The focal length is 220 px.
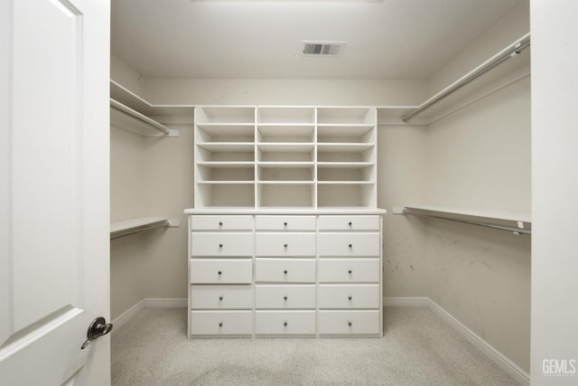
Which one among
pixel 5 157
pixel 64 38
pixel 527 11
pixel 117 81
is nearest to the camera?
pixel 5 157

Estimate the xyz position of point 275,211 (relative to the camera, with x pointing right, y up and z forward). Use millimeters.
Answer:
(-122, -157, 1877)

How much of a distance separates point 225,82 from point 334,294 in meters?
2.42

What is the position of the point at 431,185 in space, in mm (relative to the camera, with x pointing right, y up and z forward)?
(1554, 79, 2357)

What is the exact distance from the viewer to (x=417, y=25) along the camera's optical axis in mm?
1644

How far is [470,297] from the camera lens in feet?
6.00

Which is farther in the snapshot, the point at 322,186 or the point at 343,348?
the point at 322,186

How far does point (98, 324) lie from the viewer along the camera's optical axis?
0.62 m

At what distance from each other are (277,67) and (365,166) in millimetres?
1340

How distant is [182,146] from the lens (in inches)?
94.3

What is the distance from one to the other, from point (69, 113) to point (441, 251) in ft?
9.19

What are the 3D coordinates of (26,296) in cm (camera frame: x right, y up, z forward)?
(-55, -21, 45)

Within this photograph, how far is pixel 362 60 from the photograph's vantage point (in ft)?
6.75

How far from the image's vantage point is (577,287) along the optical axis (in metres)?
0.48

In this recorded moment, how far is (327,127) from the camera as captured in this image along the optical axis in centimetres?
211

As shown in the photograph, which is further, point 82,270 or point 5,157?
point 82,270

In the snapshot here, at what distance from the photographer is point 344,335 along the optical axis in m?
1.87

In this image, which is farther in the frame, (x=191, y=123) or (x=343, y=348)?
(x=191, y=123)

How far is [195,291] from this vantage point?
72.7 inches

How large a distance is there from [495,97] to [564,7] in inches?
56.7

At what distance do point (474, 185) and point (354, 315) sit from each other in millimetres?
1484

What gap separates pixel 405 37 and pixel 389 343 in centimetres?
253

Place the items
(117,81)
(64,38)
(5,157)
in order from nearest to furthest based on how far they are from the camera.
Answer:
1. (5,157)
2. (64,38)
3. (117,81)
